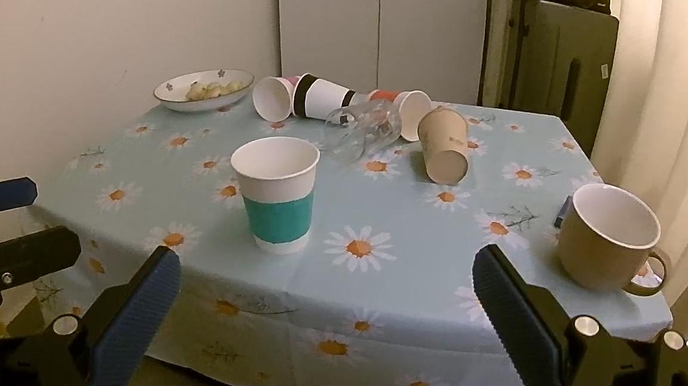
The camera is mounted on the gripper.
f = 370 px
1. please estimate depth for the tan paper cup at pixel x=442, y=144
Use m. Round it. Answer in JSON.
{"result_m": 0.41}
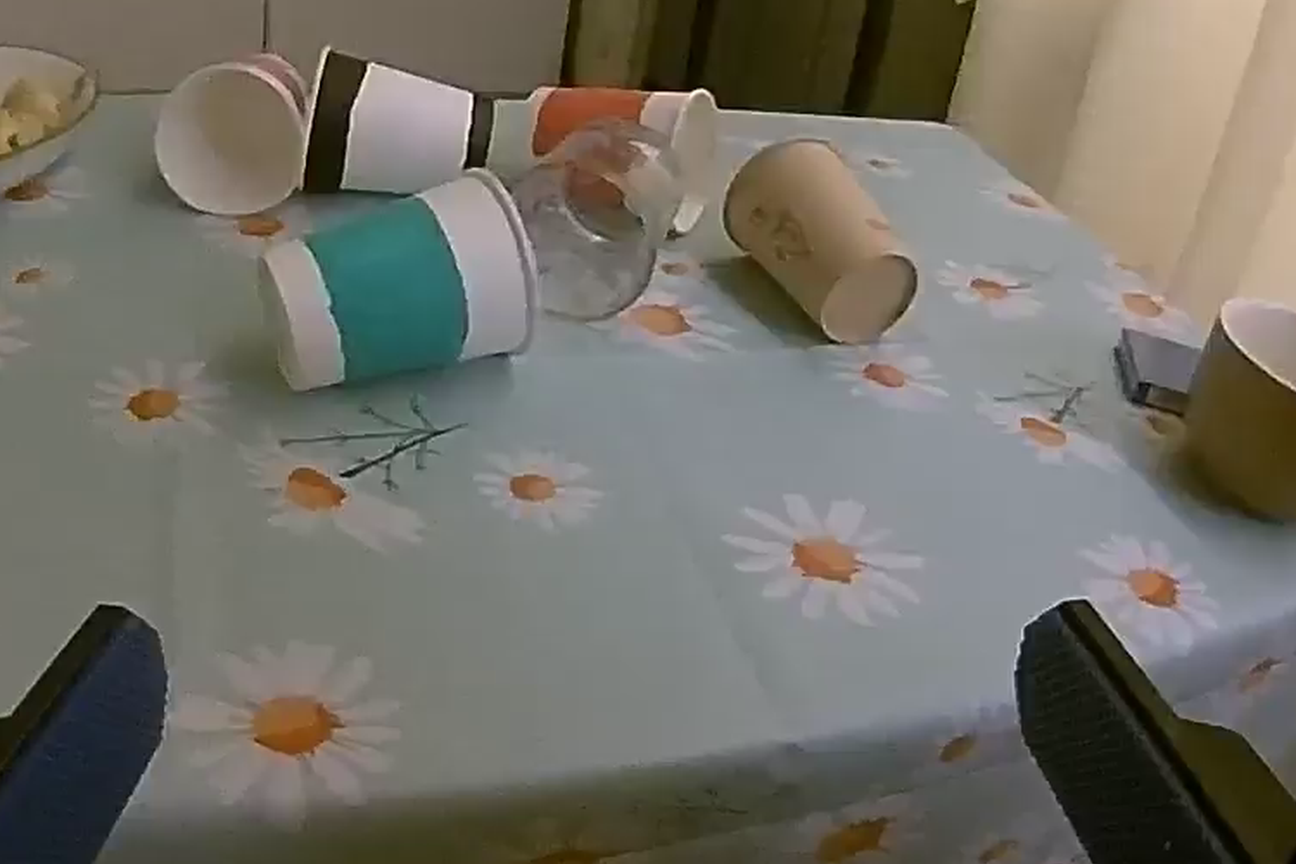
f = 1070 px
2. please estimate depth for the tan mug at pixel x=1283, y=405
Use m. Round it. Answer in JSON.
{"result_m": 0.37}
